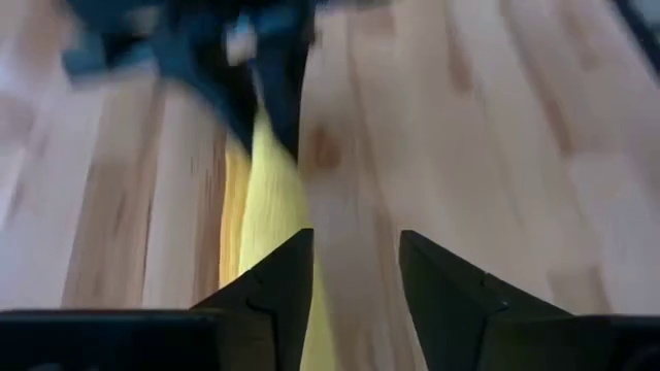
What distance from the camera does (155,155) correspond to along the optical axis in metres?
0.20

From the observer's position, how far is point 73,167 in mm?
201

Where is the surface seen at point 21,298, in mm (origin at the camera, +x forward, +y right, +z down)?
(172, -162, 57)

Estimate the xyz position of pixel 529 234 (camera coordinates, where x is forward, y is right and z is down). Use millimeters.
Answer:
(188, 112, 26)

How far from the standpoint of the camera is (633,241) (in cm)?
18.7

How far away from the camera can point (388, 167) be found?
0.20 m

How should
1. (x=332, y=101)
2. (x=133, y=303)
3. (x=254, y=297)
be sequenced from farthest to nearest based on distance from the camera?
(x=332, y=101) → (x=133, y=303) → (x=254, y=297)

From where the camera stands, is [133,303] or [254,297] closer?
[254,297]

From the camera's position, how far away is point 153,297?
6.80 inches

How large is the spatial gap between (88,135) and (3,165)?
0.05 meters

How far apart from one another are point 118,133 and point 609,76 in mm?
336

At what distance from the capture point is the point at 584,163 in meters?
0.21

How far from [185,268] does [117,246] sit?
0.04 m

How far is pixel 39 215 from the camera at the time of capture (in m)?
0.19

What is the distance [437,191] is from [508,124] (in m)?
0.07

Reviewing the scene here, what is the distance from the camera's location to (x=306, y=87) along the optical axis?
22.7 cm

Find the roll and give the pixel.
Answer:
(270, 210)

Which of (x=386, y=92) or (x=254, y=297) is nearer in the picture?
(x=254, y=297)
